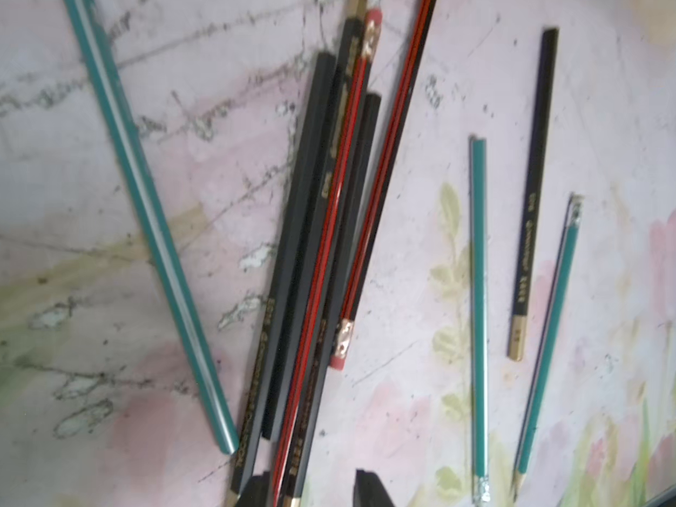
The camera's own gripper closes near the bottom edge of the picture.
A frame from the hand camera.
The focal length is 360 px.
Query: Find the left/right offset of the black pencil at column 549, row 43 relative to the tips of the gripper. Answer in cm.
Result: 13.5cm to the right
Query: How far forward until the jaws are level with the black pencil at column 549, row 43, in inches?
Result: 7.2in
